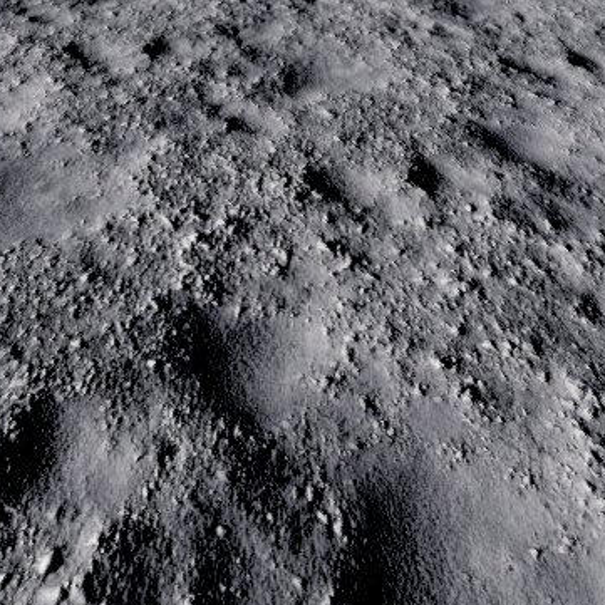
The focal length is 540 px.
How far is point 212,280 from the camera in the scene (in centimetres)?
394

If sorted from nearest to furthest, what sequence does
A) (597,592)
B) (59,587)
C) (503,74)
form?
1. (59,587)
2. (597,592)
3. (503,74)

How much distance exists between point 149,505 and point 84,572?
0.40m

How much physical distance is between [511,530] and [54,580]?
223 cm

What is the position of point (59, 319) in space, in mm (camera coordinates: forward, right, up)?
(3494, -1620, -104)

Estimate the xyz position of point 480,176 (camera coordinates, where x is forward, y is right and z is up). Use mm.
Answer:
(5261, 1720, 1242)

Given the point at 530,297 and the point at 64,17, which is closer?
the point at 530,297

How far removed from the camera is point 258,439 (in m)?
3.07

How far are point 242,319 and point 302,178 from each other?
1.85m

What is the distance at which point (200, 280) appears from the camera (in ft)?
12.9

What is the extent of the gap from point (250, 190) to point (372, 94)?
2.54m

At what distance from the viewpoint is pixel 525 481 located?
10.2ft

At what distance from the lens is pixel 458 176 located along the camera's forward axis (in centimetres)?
523

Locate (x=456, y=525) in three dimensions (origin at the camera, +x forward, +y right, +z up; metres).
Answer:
(2.88, 0.78, -1.13)

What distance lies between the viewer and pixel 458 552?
2785 mm

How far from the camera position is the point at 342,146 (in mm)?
5438

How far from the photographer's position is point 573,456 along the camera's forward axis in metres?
3.23

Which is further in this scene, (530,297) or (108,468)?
(530,297)

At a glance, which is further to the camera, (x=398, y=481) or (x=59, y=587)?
(x=398, y=481)

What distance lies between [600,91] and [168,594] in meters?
7.34

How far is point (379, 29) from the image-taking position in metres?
7.83

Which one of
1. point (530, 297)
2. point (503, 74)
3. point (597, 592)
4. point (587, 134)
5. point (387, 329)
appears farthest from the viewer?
point (503, 74)

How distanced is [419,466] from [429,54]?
6.15 m
